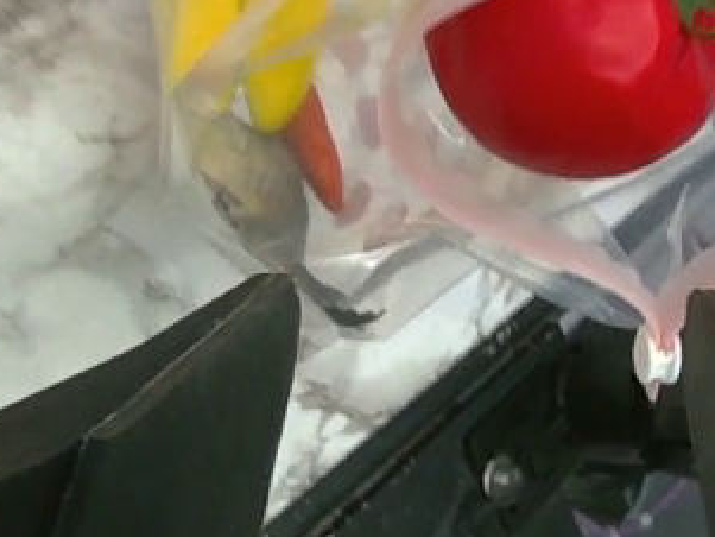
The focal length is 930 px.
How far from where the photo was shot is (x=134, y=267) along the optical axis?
17.00 inches

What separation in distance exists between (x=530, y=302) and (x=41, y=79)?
1.027ft

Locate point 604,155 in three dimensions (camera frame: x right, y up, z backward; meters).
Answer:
(0.059, 0.027, -0.214)

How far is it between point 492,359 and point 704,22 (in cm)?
37.2

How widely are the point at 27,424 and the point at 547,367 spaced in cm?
50.8

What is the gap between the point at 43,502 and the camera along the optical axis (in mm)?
80

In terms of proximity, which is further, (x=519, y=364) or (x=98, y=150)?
(x=519, y=364)

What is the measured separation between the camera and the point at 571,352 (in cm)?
58.8

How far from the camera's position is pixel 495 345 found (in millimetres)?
562

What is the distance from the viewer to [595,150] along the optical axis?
0.213m

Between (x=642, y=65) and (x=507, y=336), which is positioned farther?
(x=507, y=336)

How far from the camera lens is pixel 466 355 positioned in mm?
549

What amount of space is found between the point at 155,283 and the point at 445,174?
0.745 feet

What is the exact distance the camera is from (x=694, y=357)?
13.2 cm

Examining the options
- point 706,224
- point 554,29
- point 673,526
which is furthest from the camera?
point 706,224

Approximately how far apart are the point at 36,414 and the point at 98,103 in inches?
13.65

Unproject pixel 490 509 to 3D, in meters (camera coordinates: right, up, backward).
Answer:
(0.078, -0.140, -0.547)

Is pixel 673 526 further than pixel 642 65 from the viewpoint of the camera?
Yes

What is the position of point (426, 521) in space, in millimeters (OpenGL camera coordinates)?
(39, -139, -524)

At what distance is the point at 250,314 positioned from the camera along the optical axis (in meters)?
0.131

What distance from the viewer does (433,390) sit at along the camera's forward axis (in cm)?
53.2

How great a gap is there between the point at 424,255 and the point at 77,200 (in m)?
0.192

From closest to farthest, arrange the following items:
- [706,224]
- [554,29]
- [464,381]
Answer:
1. [554,29]
2. [464,381]
3. [706,224]
